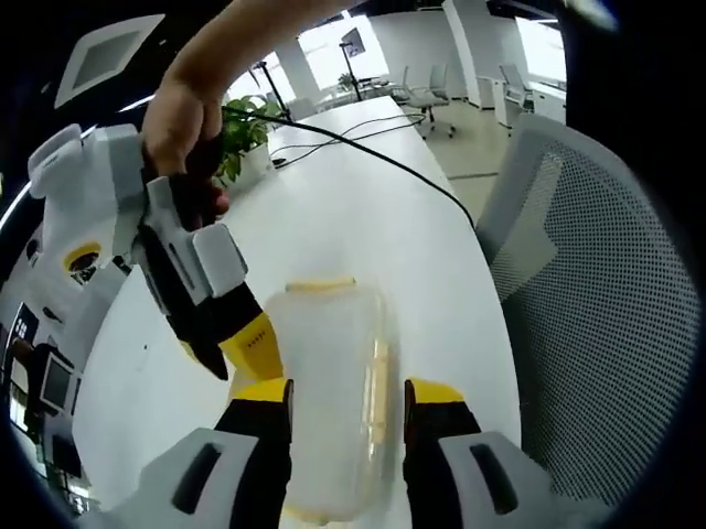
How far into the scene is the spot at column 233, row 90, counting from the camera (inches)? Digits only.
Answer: 145.7
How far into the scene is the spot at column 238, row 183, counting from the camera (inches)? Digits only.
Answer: 25.4
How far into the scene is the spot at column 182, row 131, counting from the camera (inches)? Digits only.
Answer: 3.2
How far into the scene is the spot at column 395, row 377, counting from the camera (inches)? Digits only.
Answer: 7.6
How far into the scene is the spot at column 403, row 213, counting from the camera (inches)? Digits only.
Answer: 13.5
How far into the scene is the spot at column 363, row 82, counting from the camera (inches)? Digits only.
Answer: 105.4
